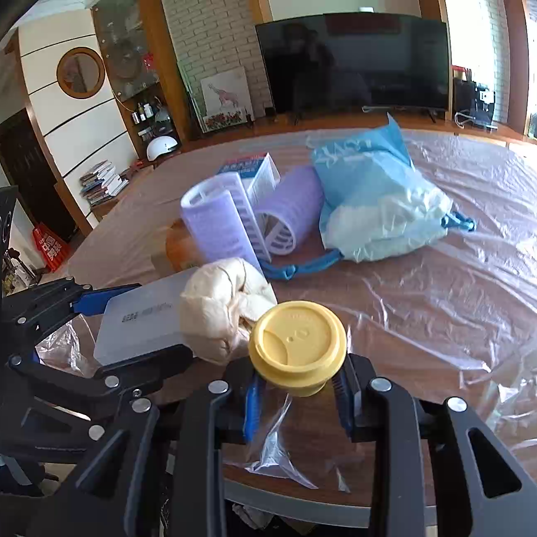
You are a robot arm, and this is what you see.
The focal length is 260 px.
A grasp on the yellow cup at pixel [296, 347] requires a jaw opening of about 3.5 centimeters.
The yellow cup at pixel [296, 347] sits 8.9 centimeters from the camera.
